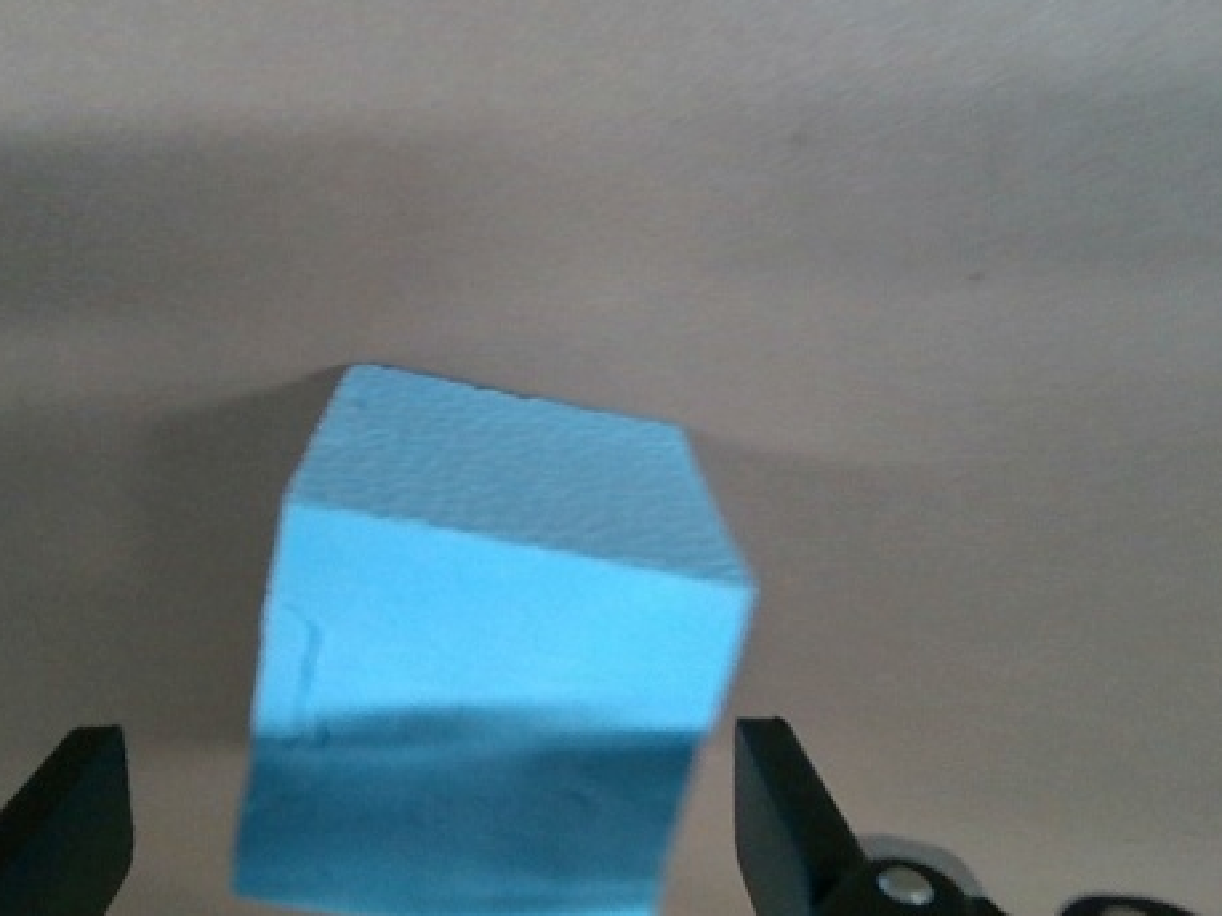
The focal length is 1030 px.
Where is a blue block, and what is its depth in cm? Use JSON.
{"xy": [509, 603], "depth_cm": 12.6}
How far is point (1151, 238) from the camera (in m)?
0.177
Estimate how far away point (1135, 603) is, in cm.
19.7
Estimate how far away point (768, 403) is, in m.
0.186
